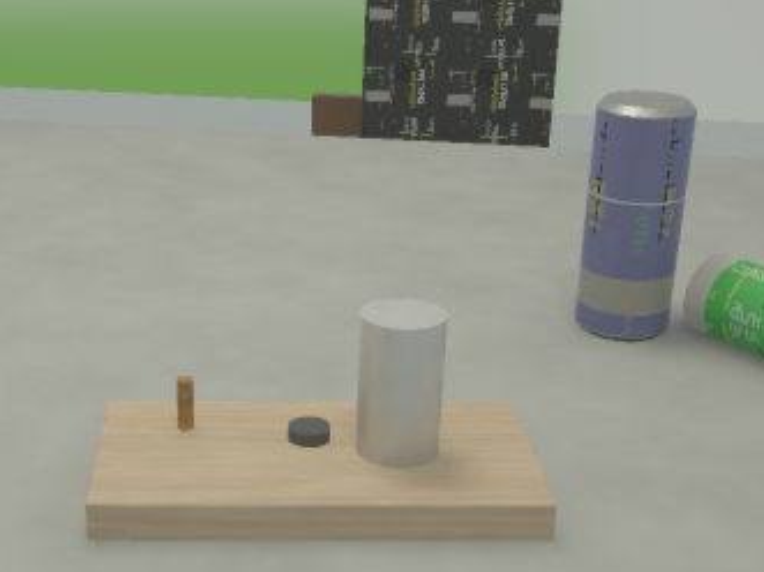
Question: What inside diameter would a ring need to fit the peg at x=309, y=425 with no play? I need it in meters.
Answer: About 0.019 m.

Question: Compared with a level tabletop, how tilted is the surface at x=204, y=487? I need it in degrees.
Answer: About 0 deg.

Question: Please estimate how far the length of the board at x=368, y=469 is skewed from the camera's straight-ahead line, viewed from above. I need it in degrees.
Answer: About 84 deg.

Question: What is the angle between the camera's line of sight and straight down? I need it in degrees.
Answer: About 70 deg.

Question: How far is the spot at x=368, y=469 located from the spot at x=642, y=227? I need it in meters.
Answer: About 0.251 m.

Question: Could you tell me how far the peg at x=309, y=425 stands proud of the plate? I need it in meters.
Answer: About 0.006 m.

